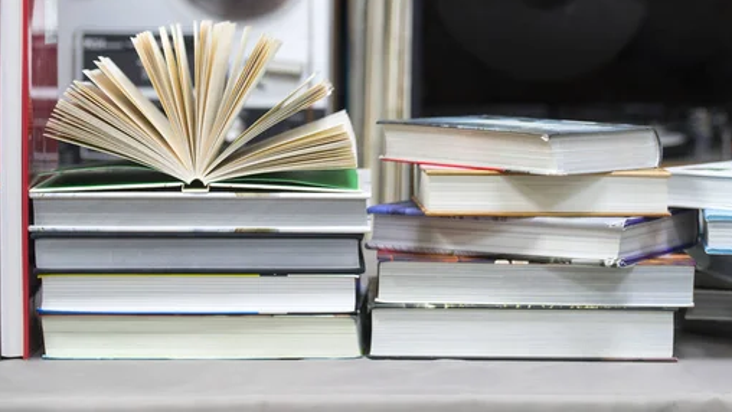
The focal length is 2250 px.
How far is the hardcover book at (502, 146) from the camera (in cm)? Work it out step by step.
Endpoints: (380, 138), (662, 153)
Real size ≈ 19.5 cm
Size in pixels = √((662 − 380)² + (153 − 138)²) = 282 px
Distance from the camera = focal length × real size / size in pixels = 2250 × 19.5 / 282 = 155.6 cm
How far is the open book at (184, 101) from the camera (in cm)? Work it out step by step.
Endpoints: (45, 125), (331, 88)
Real size ≈ 19.8 cm
Size in pixels = √((331 − 45)² + (125 − 88)²) = 288 px
Distance from the camera = focal length × real size / size in pixels = 2250 × 19.8 / 288 = 154.7 cm
